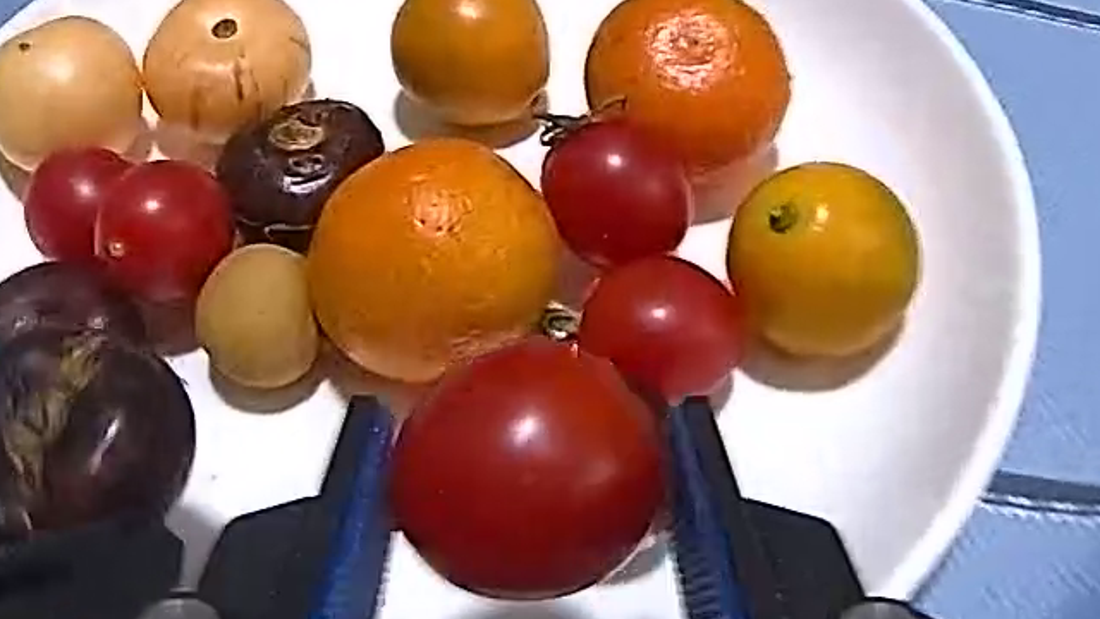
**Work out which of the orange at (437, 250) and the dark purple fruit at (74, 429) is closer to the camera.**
The dark purple fruit.

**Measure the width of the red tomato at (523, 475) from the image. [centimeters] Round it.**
3 centimeters.

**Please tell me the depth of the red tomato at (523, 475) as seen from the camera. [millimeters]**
108 millimeters.

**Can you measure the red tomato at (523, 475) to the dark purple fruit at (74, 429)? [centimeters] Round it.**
7 centimeters.

